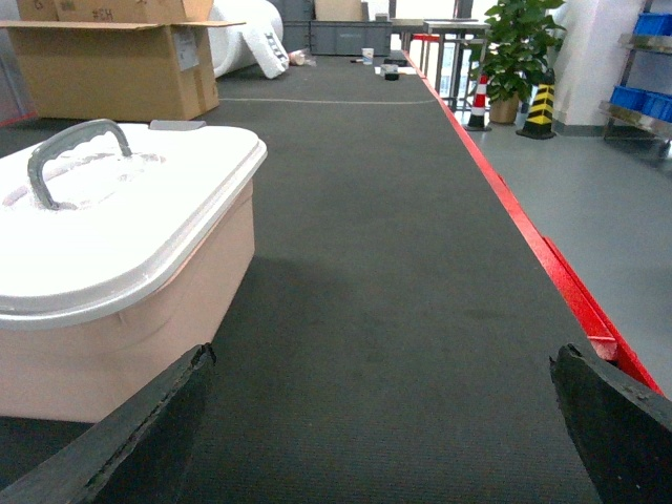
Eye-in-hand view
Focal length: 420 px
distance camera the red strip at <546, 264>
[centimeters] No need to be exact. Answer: It's 56cm away.
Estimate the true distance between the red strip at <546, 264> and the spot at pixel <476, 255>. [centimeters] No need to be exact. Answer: Roughly 9cm.
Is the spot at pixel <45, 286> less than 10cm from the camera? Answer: No
